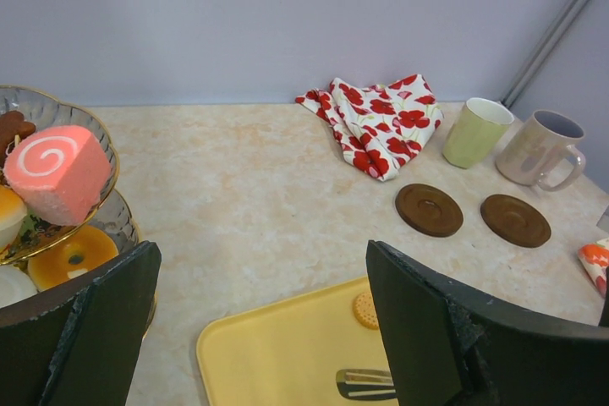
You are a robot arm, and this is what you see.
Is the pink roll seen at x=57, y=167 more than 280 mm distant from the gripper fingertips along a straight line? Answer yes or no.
no
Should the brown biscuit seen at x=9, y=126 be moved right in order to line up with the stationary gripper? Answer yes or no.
yes
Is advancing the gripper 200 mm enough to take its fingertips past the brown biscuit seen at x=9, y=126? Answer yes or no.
yes
